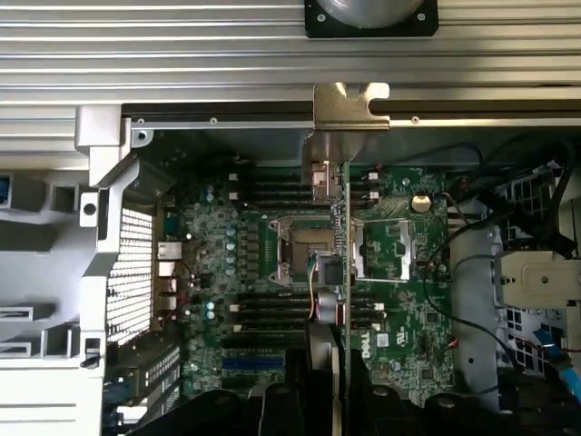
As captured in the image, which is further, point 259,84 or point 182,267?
point 259,84

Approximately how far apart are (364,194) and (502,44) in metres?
0.257

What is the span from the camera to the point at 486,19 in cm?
42.8

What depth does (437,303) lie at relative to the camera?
378mm

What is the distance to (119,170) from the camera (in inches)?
9.88

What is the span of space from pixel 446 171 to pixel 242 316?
0.271 meters

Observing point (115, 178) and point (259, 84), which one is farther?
point (259, 84)

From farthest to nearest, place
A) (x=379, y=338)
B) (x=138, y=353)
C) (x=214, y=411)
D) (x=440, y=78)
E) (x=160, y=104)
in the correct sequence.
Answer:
(x=440, y=78) > (x=379, y=338) > (x=138, y=353) > (x=160, y=104) > (x=214, y=411)

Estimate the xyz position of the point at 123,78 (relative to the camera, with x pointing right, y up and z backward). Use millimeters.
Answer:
(-199, 172, -425)

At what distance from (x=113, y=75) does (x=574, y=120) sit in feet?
1.508

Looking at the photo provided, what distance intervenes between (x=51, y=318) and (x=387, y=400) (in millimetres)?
421

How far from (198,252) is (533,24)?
1.568 ft

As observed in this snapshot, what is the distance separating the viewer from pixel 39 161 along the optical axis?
0.416m

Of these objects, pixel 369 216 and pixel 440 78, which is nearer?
pixel 369 216

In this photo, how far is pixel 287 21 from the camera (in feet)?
1.422

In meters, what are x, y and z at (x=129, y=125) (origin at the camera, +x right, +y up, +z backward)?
(-0.110, 0.066, -0.244)

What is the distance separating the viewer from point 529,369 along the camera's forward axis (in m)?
0.345

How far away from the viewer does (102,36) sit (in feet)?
1.414

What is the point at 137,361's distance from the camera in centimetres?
28.2

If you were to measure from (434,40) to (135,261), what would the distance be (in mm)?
416

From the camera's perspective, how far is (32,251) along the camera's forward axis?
375mm

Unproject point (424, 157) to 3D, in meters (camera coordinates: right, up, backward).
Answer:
(0.132, 0.064, -0.350)

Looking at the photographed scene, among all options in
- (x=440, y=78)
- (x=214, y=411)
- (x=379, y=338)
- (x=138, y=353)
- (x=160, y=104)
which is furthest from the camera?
(x=440, y=78)
